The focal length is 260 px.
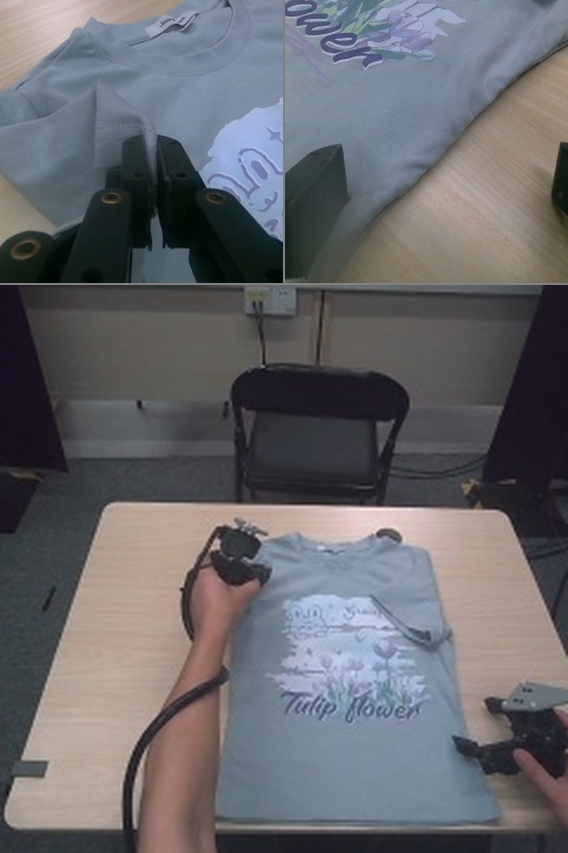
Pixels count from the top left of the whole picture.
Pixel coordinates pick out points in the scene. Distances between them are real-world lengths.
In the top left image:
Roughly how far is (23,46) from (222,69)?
17.1 centimetres

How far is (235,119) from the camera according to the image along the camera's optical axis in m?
0.199

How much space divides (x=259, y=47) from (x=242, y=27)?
1.00 inches

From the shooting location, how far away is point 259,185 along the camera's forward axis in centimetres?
17.6

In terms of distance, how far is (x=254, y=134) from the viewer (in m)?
0.194

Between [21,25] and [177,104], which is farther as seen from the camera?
[21,25]

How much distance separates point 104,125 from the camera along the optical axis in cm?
12.9

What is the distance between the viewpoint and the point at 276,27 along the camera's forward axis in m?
0.249

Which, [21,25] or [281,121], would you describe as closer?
[281,121]

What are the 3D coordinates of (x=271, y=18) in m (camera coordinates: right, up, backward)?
(0.126, 0.120, -0.255)

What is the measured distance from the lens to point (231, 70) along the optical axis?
220 millimetres

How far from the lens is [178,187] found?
79mm

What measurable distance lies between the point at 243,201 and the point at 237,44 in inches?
5.54

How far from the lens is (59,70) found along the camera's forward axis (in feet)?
0.654

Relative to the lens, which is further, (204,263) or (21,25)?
(21,25)

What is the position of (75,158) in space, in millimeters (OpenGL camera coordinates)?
(-38, -10, -147)

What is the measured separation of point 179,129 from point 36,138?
10.0cm
